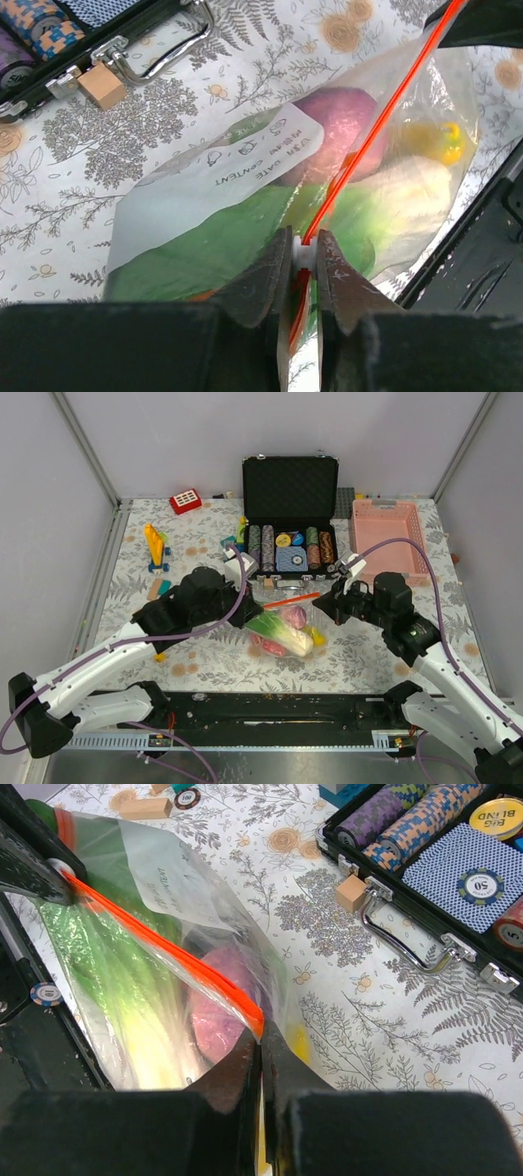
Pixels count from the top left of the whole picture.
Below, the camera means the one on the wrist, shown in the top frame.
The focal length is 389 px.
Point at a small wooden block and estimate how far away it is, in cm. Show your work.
Pixel: (101, 85)
Endpoints: (89, 98), (116, 75)
Apparent span = sqrt((116 - 89)^2 + (98 - 75)^2) = 35 px
Physical span ≈ 2.9 cm
Distance = focal length * physical span / apparent span = 389 * 2.9 / 35 = 32.2 cm
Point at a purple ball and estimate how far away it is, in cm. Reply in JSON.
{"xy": [340, 123], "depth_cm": 18.1}
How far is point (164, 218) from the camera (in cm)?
16.0
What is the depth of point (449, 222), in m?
0.413
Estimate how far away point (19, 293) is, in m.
0.299
